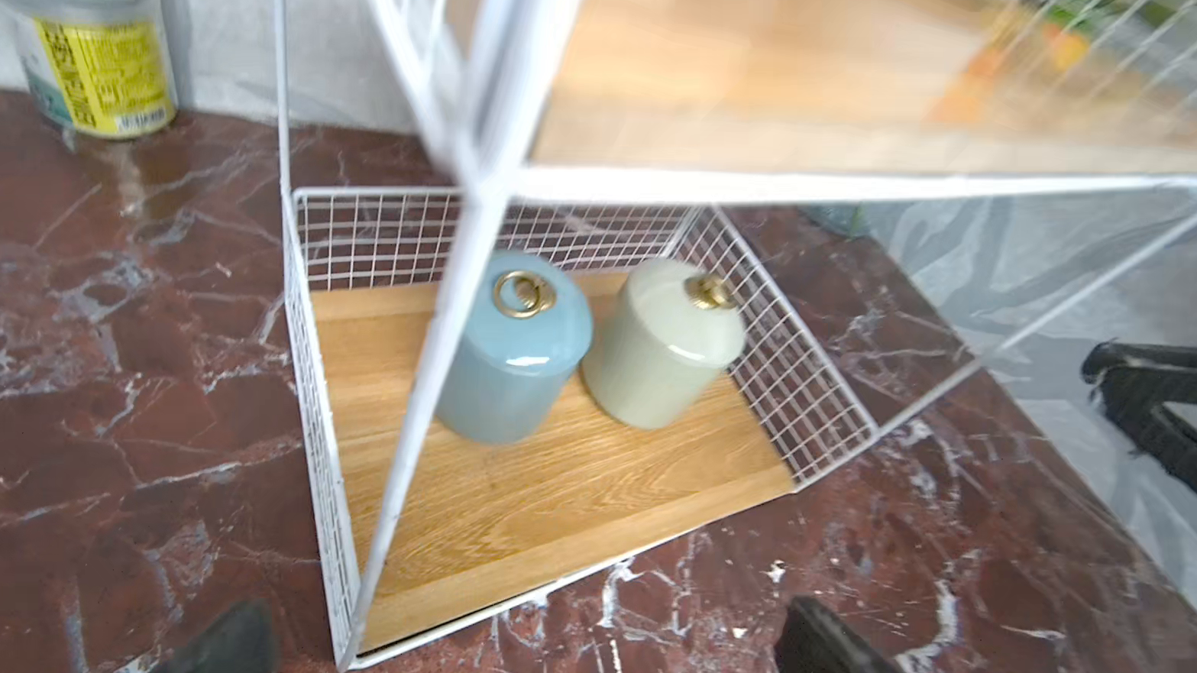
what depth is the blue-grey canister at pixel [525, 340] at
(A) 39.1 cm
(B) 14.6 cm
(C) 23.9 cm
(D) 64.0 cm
C

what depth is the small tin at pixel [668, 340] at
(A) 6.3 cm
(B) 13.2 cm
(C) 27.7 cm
C

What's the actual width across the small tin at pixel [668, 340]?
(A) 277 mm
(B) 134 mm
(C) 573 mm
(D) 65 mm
D

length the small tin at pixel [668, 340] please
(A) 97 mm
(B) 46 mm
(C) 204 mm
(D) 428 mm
A

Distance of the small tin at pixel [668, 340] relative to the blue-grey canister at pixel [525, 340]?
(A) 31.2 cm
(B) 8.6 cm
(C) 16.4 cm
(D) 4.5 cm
B

